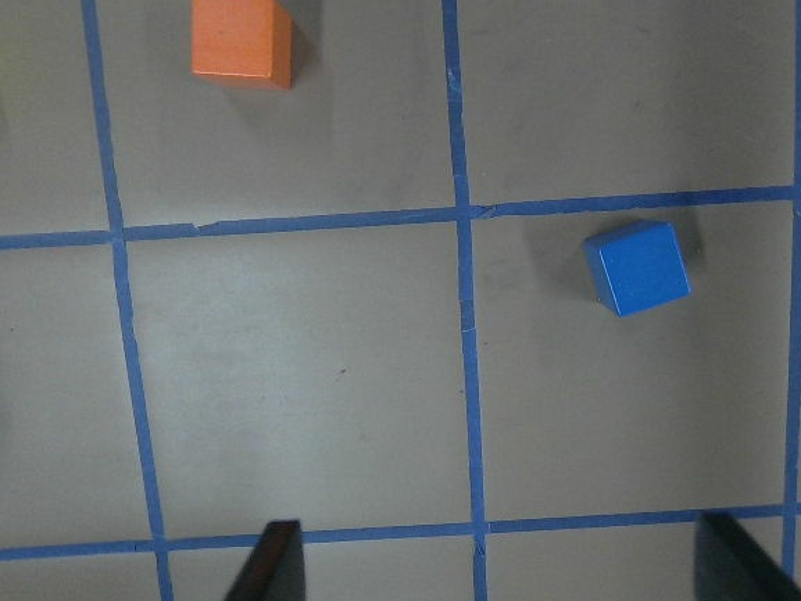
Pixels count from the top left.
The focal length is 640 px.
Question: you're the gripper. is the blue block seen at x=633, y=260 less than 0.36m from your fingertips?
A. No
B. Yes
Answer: B

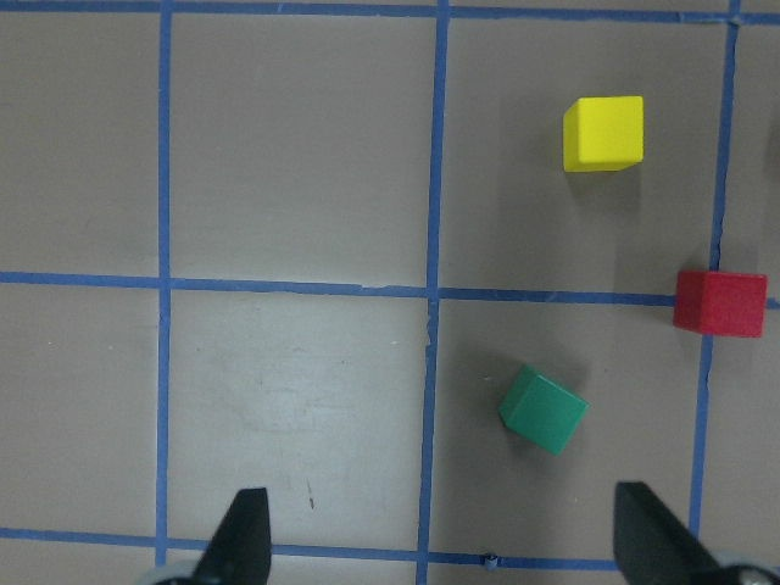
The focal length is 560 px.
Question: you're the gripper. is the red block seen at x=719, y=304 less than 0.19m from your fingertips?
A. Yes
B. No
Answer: B

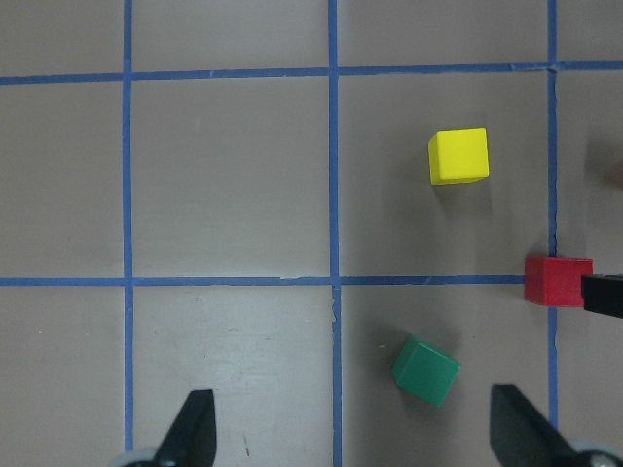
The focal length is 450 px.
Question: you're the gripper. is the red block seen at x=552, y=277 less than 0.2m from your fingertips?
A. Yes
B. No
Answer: B

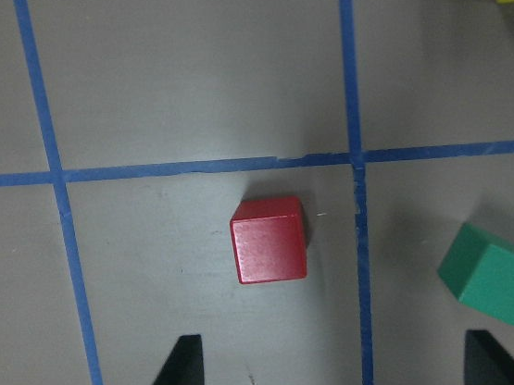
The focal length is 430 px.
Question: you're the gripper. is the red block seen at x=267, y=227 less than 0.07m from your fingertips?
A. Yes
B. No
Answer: B

